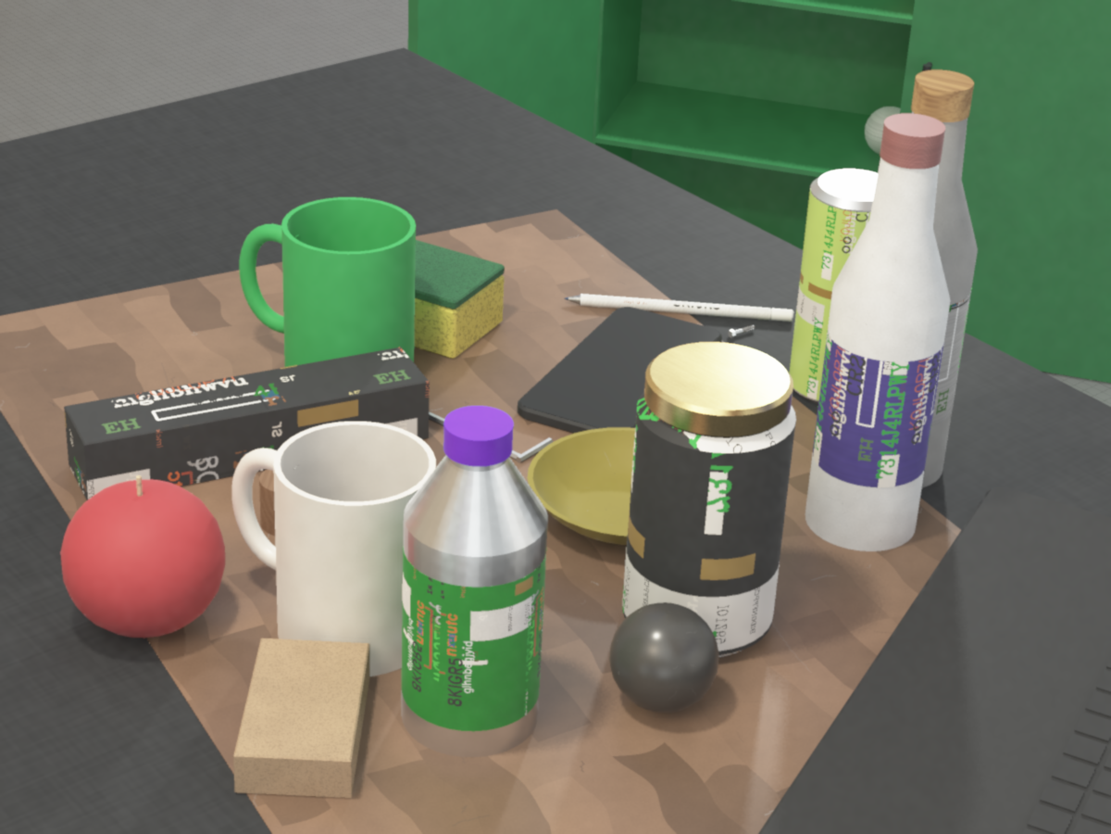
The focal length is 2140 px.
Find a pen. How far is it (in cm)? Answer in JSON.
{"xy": [683, 307], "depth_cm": 136.8}
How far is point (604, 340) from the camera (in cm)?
131.8
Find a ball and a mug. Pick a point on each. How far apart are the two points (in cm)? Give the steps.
Ball: at (664, 657), depth ≈ 98.3 cm
Mug: at (335, 539), depth ≈ 98.8 cm
Gap across the image ≈ 16.0 cm
Depth gap = 98.8 − 98.3 = 0.5 cm
Straight-line distance = √(gap across the image² + depth gap²) = √(16.0² + 0.5²) = 16.0 cm
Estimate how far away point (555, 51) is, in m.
2.759
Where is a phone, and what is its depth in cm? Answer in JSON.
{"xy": [607, 372], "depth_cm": 128.4}
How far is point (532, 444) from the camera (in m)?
1.223
